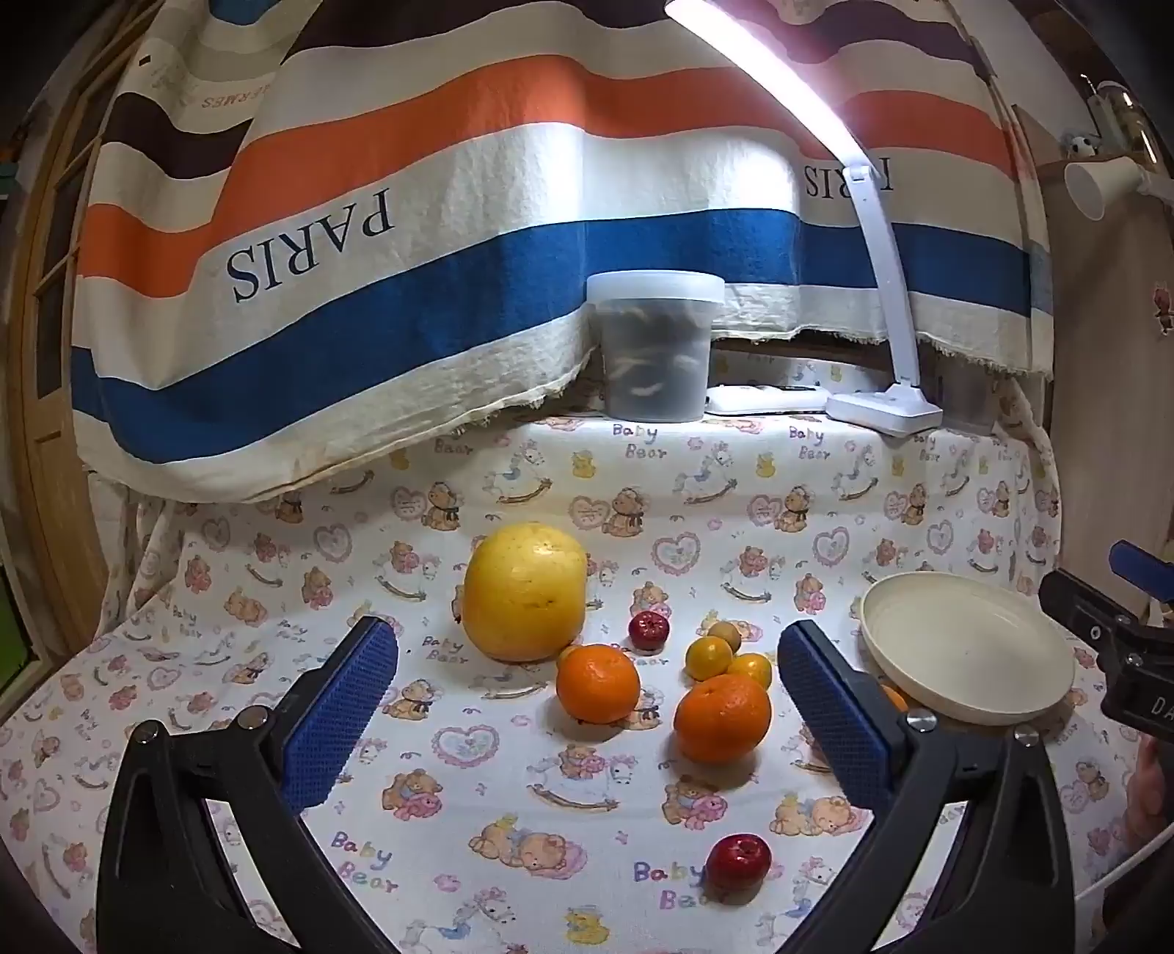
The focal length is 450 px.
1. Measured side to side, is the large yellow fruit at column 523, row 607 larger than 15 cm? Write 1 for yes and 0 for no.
0
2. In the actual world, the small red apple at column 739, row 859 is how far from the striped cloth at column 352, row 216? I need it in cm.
Around 39.7 cm
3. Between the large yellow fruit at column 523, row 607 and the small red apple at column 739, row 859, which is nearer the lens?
The small red apple
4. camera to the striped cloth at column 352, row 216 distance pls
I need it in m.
Around 0.226 m
